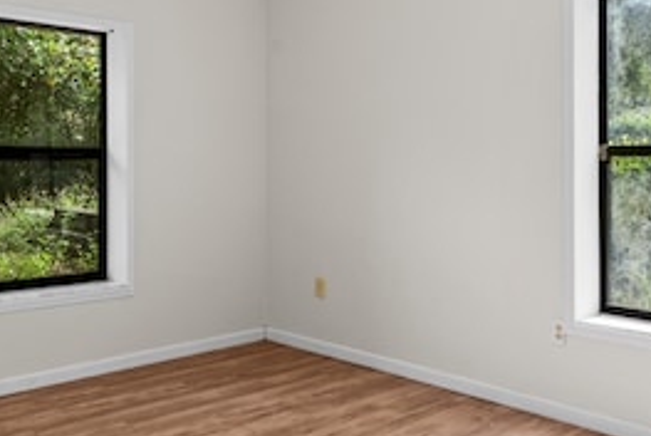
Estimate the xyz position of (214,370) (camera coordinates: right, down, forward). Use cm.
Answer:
(-64, 85, 445)

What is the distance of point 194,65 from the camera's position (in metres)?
4.64

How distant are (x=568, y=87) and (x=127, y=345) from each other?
269cm

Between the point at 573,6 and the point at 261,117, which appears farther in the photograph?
the point at 261,117

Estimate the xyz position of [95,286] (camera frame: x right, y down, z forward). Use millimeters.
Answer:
(-1309, 381, 4340)

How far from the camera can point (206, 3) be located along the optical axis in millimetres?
4681

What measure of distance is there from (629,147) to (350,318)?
1833 millimetres

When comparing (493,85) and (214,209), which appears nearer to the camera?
(493,85)

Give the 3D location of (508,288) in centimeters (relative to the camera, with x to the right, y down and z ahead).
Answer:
(86, 33, 394)

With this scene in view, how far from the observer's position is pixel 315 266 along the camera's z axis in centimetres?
487

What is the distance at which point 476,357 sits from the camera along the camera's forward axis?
4092mm

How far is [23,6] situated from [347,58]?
6.07 ft

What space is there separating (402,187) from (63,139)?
191 cm

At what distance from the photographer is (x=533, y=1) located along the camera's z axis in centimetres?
373

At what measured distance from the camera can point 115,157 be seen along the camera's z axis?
4.39m

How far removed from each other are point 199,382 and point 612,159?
2.32m

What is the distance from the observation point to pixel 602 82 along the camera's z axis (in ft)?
12.2

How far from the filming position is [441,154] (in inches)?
164

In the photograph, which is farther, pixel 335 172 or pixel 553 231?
pixel 335 172

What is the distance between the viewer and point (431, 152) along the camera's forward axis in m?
4.20

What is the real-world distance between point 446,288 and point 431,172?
0.61m
